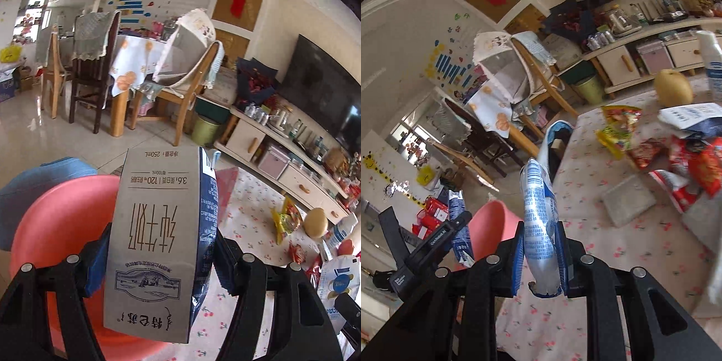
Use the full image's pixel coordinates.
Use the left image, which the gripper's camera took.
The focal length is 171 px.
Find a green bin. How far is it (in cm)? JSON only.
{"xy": [205, 129], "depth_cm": 138.5}
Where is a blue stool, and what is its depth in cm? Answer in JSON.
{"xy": [32, 194], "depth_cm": 22.9}
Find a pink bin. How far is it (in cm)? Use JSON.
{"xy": [57, 239], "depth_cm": 19.7}
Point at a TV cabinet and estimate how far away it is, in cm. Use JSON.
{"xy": [274, 156], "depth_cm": 111.2}
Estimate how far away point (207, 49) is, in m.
0.818
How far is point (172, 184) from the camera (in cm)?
10.7
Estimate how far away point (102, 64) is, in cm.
85.3
